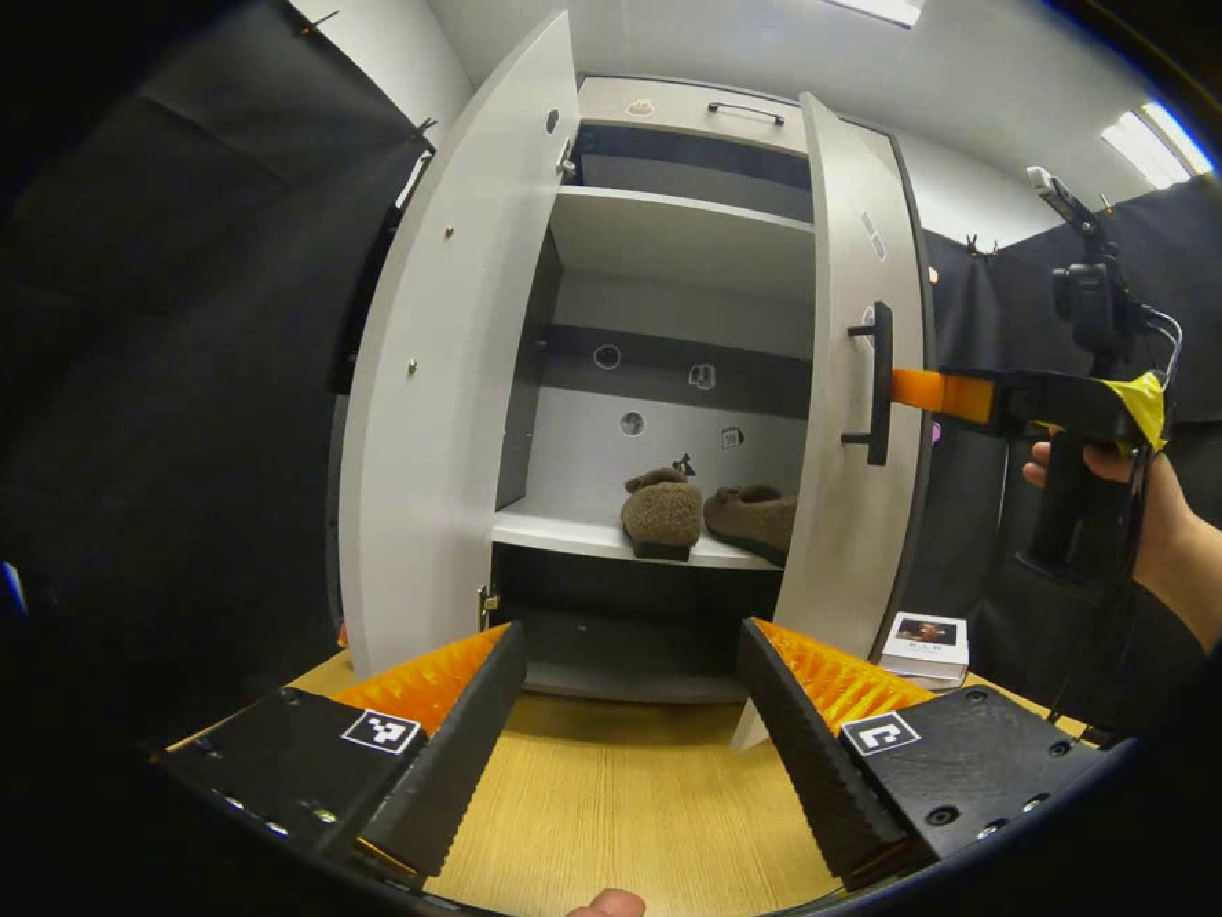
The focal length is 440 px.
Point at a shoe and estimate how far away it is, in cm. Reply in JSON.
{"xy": [661, 510], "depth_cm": 41.3}
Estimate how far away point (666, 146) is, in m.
0.519
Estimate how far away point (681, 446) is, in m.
0.761
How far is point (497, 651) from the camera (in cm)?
12.1
